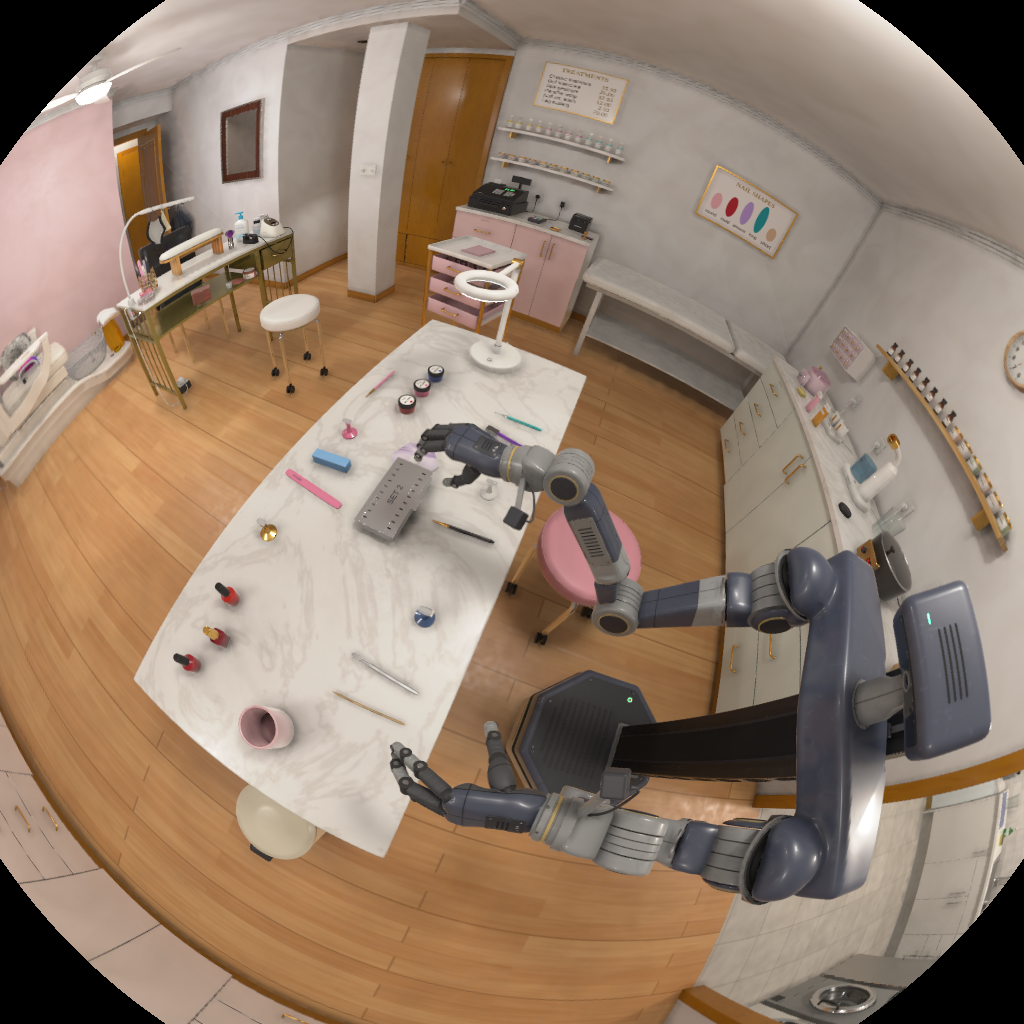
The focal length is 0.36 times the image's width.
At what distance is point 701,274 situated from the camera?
7.710ft

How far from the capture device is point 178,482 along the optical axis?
1.421m

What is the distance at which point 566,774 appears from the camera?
97.7cm

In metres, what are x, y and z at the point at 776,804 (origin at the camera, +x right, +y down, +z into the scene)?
(1.217, 1.346, 1.022)

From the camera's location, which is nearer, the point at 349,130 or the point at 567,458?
the point at 567,458

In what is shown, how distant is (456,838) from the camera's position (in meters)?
0.966

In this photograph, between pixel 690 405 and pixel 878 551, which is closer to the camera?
pixel 878 551

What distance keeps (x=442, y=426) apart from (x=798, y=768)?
0.735m

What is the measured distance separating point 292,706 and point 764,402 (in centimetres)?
263.0

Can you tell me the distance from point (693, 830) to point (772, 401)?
2.279 m

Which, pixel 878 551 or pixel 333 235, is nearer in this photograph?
pixel 878 551

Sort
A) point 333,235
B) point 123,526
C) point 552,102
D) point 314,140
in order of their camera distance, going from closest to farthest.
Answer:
point 123,526 < point 552,102 < point 314,140 < point 333,235

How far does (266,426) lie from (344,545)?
1.567 meters

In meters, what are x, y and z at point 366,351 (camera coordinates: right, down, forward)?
(-0.988, -1.090, 2.239)

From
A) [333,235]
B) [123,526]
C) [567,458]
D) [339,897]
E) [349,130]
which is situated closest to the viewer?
[567,458]

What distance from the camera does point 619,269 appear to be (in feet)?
7.833

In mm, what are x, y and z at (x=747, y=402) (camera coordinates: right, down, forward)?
(1626, -756, 2143)

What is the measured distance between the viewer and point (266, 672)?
0.526 meters

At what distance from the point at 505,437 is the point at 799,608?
2.485ft

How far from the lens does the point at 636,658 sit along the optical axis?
1.506 meters

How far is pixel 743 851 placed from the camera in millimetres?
257

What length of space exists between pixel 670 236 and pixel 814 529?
2487mm

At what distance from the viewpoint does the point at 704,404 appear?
9.286 feet
